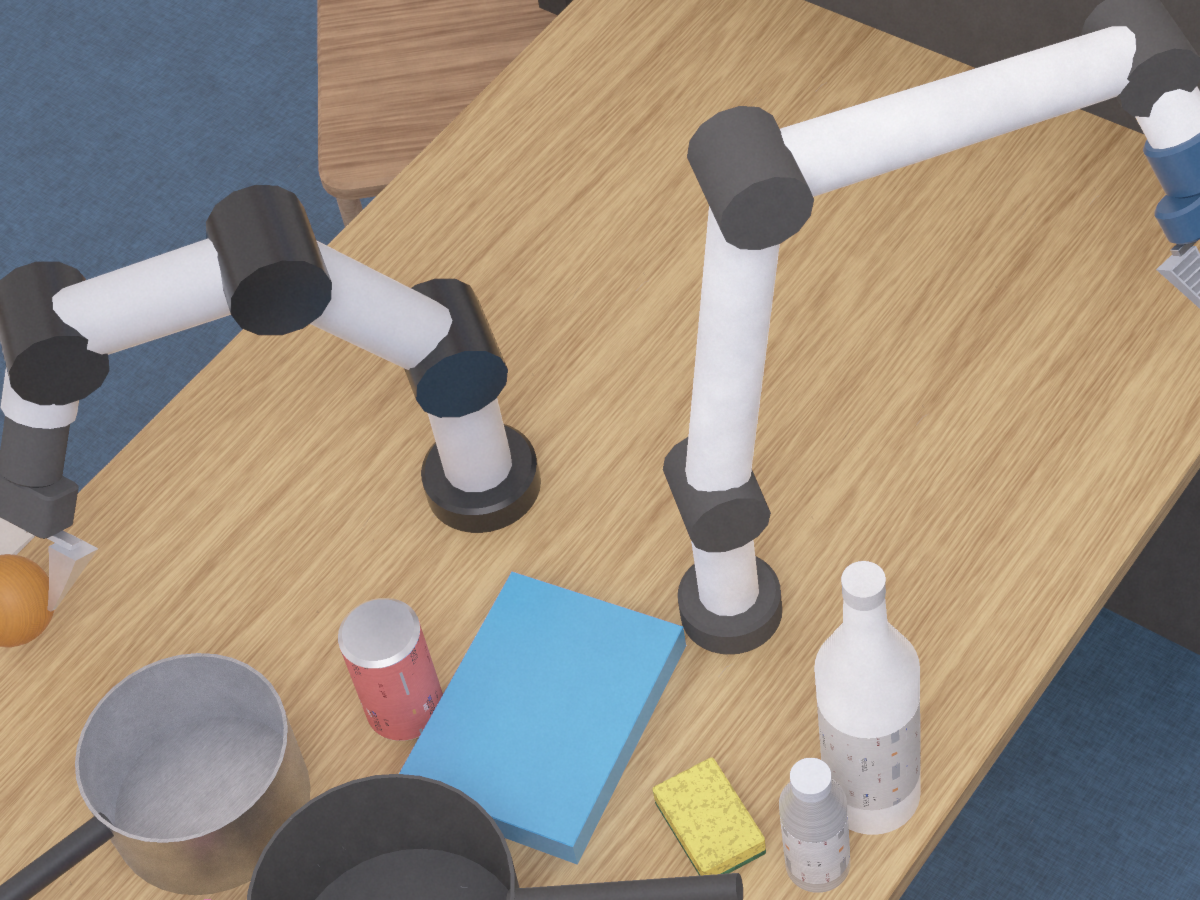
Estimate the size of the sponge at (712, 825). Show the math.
Physical size ≈ 8.8 cm
Endpoints: (681, 773), (738, 867)
Size in the image = sqrt((738 - 681)^2 + (867 - 773)^2) = 110 px
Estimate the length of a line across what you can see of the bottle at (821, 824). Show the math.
Physical size ≈ 4.9 cm
Endpoints: (781, 828), (847, 822)
Size in the image = sqrt((847 - 781)^2 + (828 - 822)^2) = 66 px
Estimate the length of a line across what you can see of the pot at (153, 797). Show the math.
Physical size ≈ 17.7 cm
Endpoints: (150, 664), (156, 886)
Size in the image = sqrt((156 - 150)^2 + (886 - 664)^2) = 222 px
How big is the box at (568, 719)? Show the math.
Physical size ≈ 16.5 cm
Endpoints: (459, 665), (633, 751)
Size in the image = sqrt((633 - 459)^2 + (751 - 665)^2) = 194 px
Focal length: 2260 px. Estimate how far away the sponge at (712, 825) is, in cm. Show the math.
Depth = focal length * physical size / size in the image = 2260 * 8.8 / 110 = 180.8 cm
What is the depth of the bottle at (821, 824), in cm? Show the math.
Depth = focal length * physical size / size in the image = 2260 * 4.9 / 66 = 167.8 cm
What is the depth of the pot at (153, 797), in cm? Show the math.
Depth = focal length * physical size / size in the image = 2260 * 17.7 / 222 = 180.2 cm
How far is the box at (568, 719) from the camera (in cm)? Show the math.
Depth = focal length * physical size / size in the image = 2260 * 16.5 / 194 = 192.2 cm
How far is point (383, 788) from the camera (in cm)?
172.3
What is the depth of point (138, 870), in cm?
179.5
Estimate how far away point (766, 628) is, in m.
1.862
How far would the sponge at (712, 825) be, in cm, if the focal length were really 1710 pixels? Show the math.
Depth = focal length * physical size / size in the image = 1710 * 8.8 / 110 = 136.8 cm
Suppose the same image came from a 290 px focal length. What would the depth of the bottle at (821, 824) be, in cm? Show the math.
Depth = focal length * physical size / size in the image = 290 * 4.9 / 66 = 21.5 cm
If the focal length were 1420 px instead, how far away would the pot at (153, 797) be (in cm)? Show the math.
Depth = focal length * physical size / size in the image = 1420 * 17.7 / 222 = 113.2 cm
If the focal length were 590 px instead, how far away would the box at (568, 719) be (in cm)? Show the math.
Depth = focal length * physical size / size in the image = 590 * 16.5 / 194 = 50.2 cm
